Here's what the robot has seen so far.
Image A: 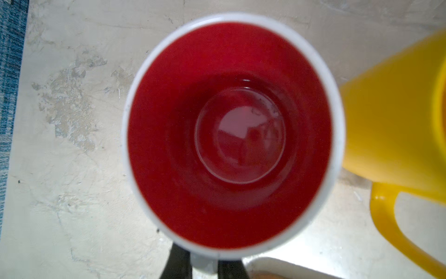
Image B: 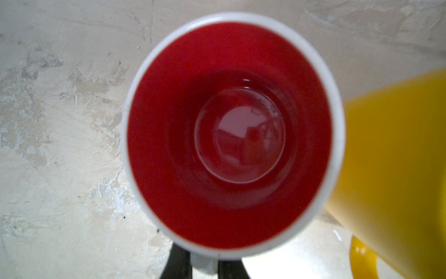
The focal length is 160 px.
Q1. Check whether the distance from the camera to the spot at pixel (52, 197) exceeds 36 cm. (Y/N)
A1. N

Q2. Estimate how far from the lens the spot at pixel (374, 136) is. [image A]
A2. I'd estimate 7.7 cm.

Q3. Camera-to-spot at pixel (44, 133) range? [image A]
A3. Around 22.6 cm.

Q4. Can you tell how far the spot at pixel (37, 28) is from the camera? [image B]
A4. The depth is 18.2 cm.

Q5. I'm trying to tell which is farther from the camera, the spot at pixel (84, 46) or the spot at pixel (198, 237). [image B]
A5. The spot at pixel (84, 46) is the farther one.

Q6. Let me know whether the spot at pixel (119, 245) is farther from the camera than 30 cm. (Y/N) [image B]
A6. N

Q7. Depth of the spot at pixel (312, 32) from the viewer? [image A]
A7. I'd say 15.2 cm.

